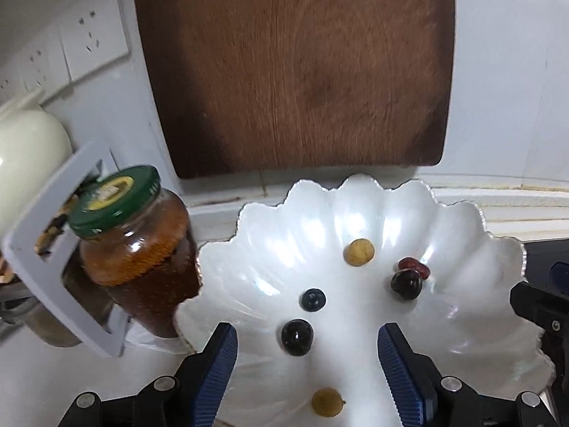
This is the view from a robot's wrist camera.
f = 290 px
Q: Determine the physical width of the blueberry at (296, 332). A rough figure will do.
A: approximately 1 inch
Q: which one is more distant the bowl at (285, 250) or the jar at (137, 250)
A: the bowl
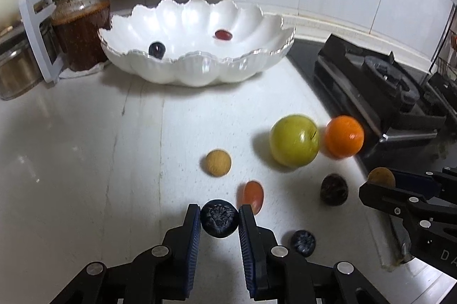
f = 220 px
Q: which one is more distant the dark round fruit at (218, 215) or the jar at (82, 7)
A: the jar
